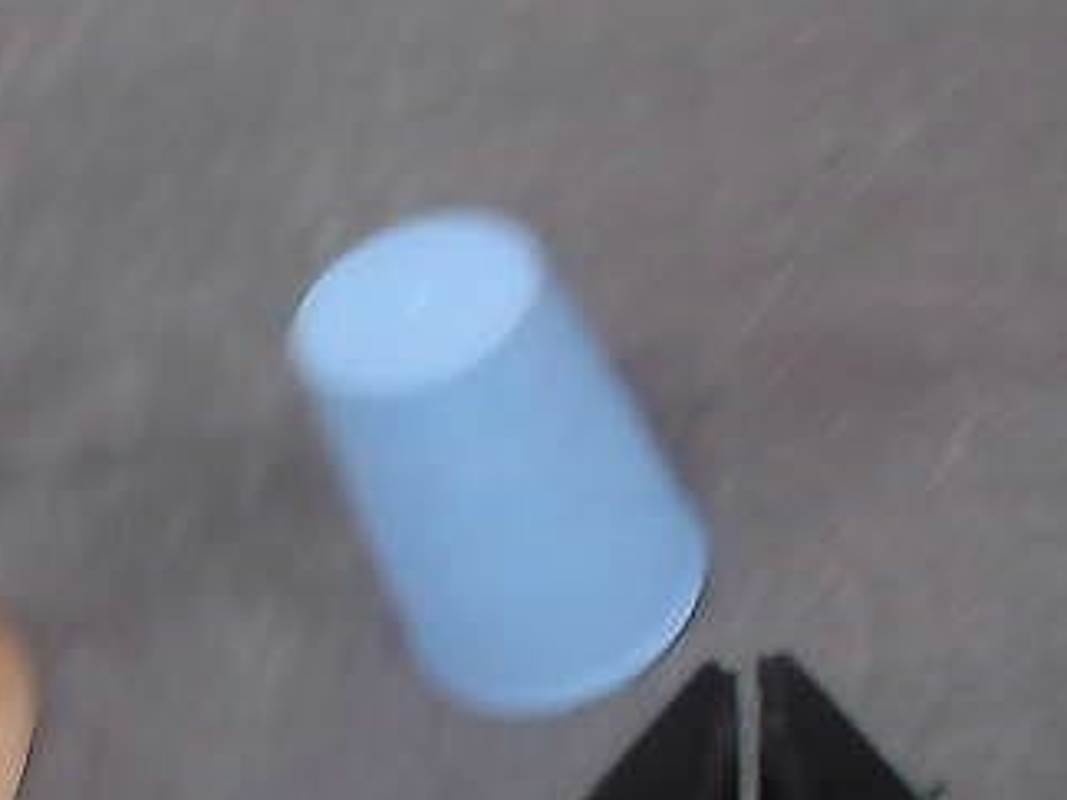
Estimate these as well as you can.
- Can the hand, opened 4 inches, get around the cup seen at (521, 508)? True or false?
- true
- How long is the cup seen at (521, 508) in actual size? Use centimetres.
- roughly 12.6 centimetres
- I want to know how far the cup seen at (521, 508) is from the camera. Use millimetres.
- roughly 337 millimetres
